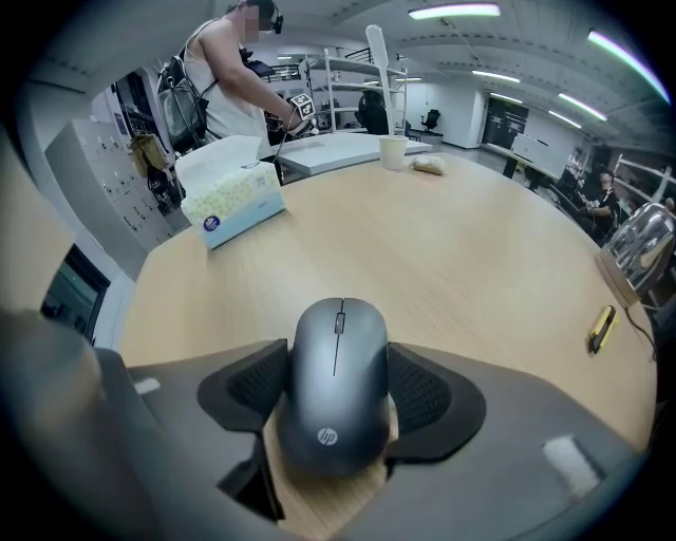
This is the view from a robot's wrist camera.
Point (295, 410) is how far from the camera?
about 64 millimetres
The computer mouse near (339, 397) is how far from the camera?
about 65 millimetres
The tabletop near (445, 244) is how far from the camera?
about 167 millimetres
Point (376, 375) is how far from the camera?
about 75 millimetres
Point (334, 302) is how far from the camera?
about 104 millimetres
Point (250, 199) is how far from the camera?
about 193 millimetres
